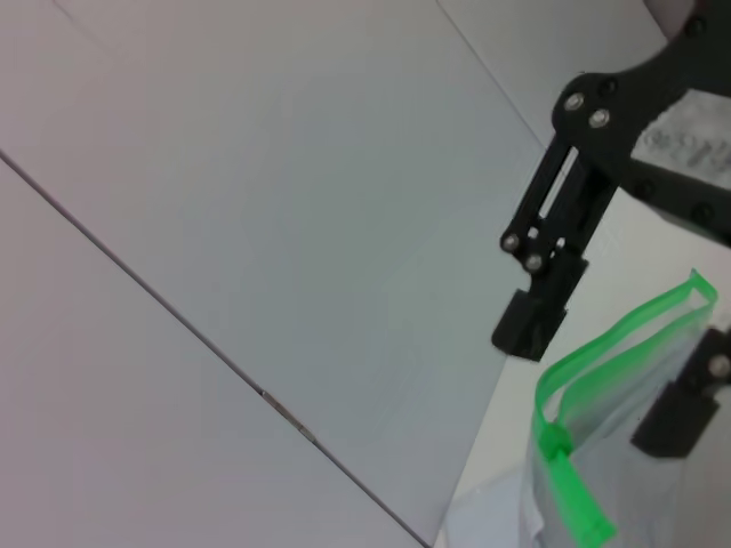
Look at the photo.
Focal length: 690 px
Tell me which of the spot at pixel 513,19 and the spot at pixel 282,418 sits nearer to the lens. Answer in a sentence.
I'd say the spot at pixel 282,418.
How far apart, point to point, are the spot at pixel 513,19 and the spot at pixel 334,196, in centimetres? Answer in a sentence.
It's about 33.6 cm.
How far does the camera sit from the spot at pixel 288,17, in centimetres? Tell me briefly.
48.9 cm, roughly.
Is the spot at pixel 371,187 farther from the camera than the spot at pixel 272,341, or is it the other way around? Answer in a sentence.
I'd go with the spot at pixel 371,187.
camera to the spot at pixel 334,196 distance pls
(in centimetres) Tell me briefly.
Depth: 48.2 cm.
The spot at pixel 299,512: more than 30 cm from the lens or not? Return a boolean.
True
